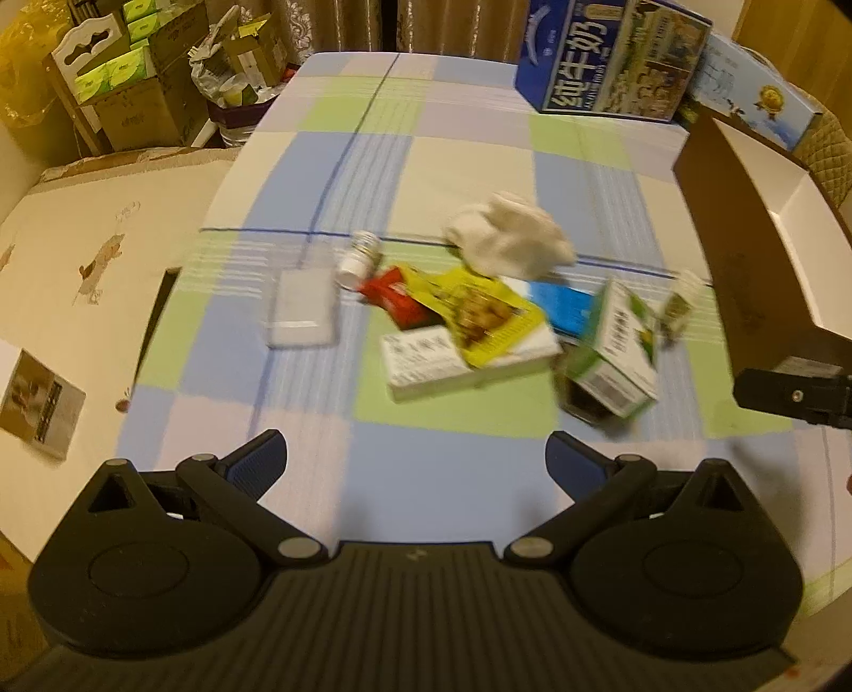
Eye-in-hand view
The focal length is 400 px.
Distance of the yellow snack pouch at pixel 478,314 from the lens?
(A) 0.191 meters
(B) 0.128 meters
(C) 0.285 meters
(C)
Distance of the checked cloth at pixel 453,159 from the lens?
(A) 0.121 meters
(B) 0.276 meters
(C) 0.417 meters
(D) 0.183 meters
(C)
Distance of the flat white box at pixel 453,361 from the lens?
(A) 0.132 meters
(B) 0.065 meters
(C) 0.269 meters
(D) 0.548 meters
(C)
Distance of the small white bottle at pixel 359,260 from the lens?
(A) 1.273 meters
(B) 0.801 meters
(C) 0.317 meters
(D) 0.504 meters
(C)
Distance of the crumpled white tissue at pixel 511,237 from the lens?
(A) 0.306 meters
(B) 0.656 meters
(A)
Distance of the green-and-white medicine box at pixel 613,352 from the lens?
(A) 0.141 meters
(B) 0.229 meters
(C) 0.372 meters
(B)
